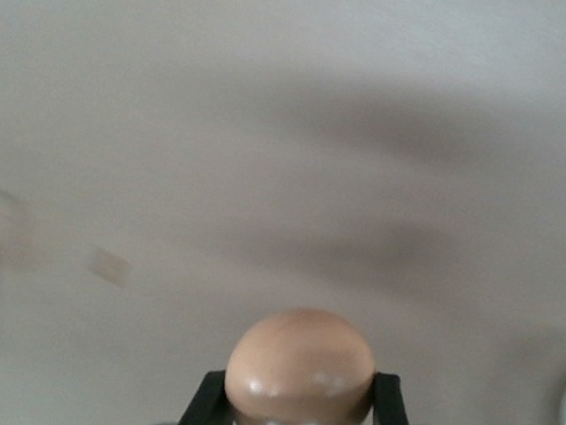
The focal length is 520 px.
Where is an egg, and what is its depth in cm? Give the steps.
Pixel: (300, 375)
Endpoints: (225, 382), (372, 382)
Apparent span = 372 - 225 = 147 px
Physical span ~ 4.1 cm
Depth = focal length * physical span / apparent span = 520 * 4.1 / 147 = 14.5 cm
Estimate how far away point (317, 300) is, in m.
0.374
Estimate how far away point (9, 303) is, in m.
0.414
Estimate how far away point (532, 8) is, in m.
0.300
